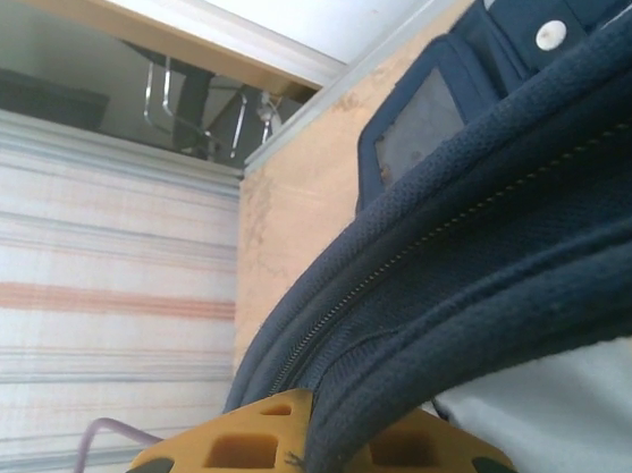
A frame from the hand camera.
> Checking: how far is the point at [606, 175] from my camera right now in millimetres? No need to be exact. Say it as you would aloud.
Fifty-two millimetres
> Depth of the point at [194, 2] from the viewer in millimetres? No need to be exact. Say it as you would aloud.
Five hundred fifty-one millimetres
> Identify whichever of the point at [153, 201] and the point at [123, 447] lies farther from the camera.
The point at [153, 201]
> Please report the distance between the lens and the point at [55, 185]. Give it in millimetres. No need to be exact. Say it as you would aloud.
Six hundred seventy-seven millimetres
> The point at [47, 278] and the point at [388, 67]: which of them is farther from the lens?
The point at [47, 278]
